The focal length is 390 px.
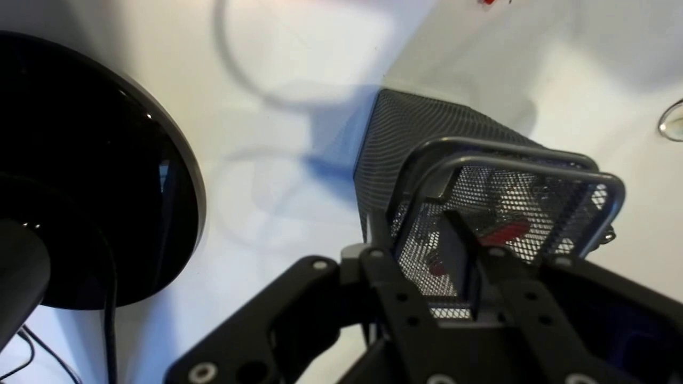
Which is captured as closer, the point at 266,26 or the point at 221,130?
the point at 266,26

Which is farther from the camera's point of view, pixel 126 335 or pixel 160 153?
pixel 126 335

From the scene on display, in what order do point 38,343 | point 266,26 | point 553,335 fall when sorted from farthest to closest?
point 38,343 > point 266,26 > point 553,335

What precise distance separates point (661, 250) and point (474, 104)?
0.256 metres

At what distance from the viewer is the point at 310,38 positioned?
23.5 cm

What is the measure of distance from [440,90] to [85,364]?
0.394 m

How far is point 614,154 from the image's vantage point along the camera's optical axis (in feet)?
0.998

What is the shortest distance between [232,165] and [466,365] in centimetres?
22.7

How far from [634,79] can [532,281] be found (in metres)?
0.249

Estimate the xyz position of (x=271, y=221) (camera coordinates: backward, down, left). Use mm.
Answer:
(-304, 21, 57)

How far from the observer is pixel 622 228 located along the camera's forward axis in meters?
0.347

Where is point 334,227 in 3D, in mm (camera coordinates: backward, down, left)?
(-313, 26, 7)

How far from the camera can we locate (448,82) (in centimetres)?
26.0

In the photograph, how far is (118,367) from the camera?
0.377 meters

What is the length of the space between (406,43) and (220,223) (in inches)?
7.33

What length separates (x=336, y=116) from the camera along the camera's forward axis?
0.264 metres

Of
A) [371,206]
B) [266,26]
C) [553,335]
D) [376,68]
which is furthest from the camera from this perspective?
[376,68]

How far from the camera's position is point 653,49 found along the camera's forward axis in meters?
0.262

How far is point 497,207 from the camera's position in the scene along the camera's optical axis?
1.011 feet

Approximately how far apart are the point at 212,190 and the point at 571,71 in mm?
263

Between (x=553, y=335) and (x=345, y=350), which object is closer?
(x=553, y=335)

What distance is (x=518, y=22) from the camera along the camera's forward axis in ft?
0.802

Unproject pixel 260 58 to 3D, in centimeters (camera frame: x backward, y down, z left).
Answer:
(-23.8, -8.3, 5.1)
